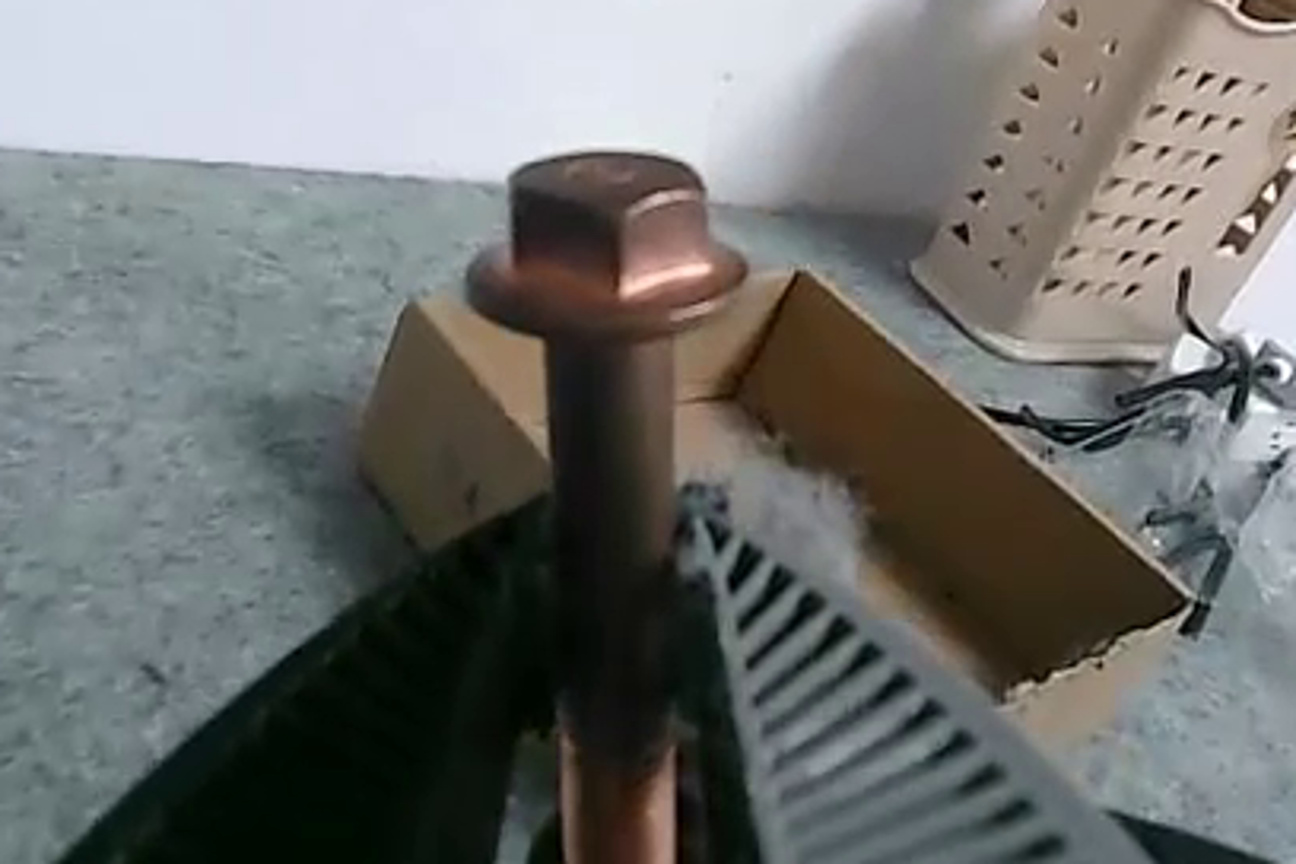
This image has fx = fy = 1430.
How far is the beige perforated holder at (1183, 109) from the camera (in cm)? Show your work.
Physical size ≈ 15.8 cm
Edge pixels: (1043, 361), (1231, 11)
Size in the image = √((1231 - 1043)² + (361 - 11)²) = 397 px
Depth = focal length · physical size / size in the image = 1430 · 15.8 / 397 = 56.9 cm
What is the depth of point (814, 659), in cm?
10.3
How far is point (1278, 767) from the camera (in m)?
0.40
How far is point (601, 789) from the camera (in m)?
0.12
